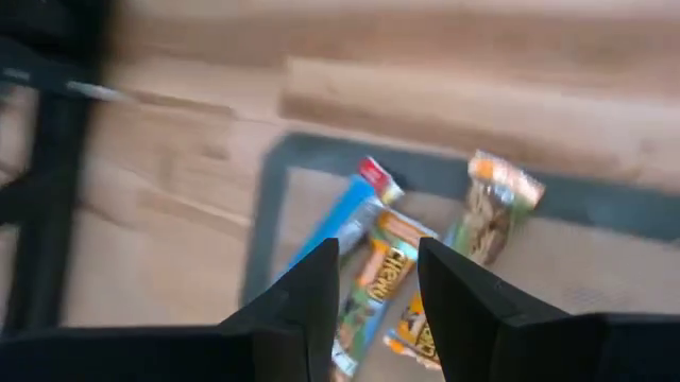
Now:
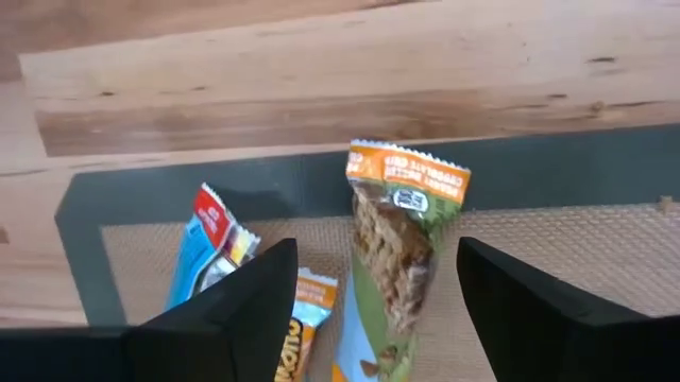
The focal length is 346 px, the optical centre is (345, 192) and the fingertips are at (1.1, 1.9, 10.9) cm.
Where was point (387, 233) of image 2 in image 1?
[485, 206]
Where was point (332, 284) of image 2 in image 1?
[432, 236]
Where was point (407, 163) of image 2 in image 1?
[507, 173]
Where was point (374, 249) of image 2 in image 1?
[475, 213]
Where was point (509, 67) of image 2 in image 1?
[587, 134]
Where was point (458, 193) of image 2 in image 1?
[534, 198]
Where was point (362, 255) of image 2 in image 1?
[467, 214]
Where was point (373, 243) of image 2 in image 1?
[475, 209]
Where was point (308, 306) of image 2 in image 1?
[411, 247]
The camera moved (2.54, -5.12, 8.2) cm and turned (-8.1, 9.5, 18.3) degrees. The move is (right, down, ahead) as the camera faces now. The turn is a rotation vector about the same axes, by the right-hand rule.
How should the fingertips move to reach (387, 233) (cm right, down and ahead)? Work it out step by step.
In image 1: (485, 206)
Lens distortion: small
Without the rotation = (485, 206) rotated by (8.1, -9.5, -18.3) degrees = (414, 124)
Shift in y = 124 − 233 = -109 px
Pixels from centre = 124 − 192 = -68 px
Depth = (focal length × move down − pixels from centre × move ahead) ÷ shift = (346 × (-5.12) − (-68) × 8.2) ÷ (-109) = (-1771.52 − (-557.6)) ÷ (-109) = -1213.92 ÷ (-109) = 11.1 cm
Right of the camera = (x − centre x) × depth ÷ focal length = (387 − 345) × 11.1 ÷ 346 = 1.3 cm
Down from the camera = (y − centre y) × depth ÷ focal length = (233 − 192) × 11.1 ÷ 346 = 1.3 cm
From the fingertips = (right, down, depth) − fingertips = (1.3, 1.3, 11.1) − (1.1, 1.9, 10.9) = (0.2, -0.6, 0.2) cm
Between the fingers? yes
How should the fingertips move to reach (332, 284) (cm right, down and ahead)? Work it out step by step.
In image 1: (432, 236)
Lens distortion: small
Without the rotation = (432, 236) rotated by (8.1, -9.5, -18.3) degrees = (375, 167)
Shift in y = 167 − 284 = -117 px
Pixels from centre = 167 − 192 = -25 px
Depth = (focal length × move down − pixels from centre × move ahead) ÷ shift = (346 × (-5.12) − (-25) × 8.2) ÷ (-117) = (-1771.52 − (-205)) ÷ (-117) = -1566.52 ÷ (-117) = 13.4 cm
Right of the camera = (x − centre x) × depth ÷ focal length = (332 − 345) × 13.4 ÷ 346 = -0.5 cm
Down from the camera = (y − centre y) × depth ÷ focal length = (284 − 192) × 13.4 ÷ 346 = 3.6 cm
From the fingertips = (right, down, depth) − fingertips = (-0.5, 3.6, 13.4) − (1.1, 1.9, 10.9) = (-1.6, 1.7, 2.5) cm
Between the fingers? no
